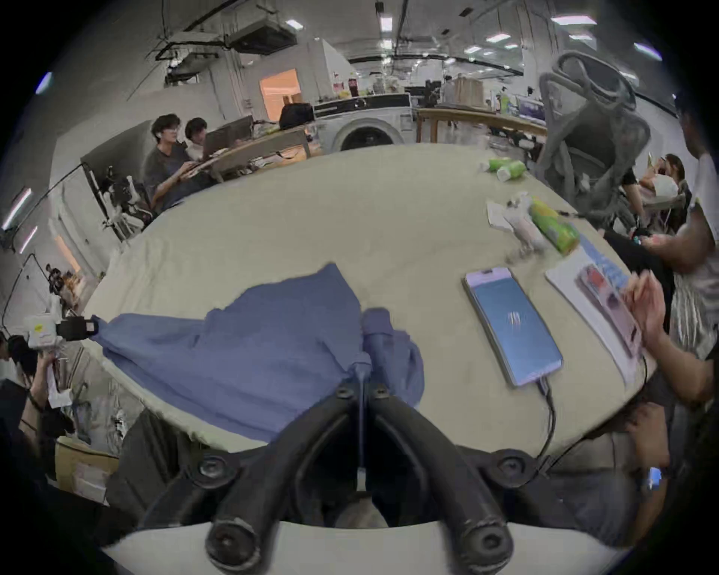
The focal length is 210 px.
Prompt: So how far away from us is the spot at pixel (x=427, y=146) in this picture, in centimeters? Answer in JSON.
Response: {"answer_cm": 81.2}

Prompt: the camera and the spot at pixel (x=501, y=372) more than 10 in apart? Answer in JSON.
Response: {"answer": false}

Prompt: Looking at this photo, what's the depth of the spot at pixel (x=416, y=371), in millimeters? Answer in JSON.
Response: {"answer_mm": 184}

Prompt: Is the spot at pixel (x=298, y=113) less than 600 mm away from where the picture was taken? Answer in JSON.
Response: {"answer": false}

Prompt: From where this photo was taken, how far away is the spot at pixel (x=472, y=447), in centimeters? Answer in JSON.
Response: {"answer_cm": 12.9}

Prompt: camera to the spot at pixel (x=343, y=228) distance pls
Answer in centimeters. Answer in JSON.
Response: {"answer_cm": 36.8}

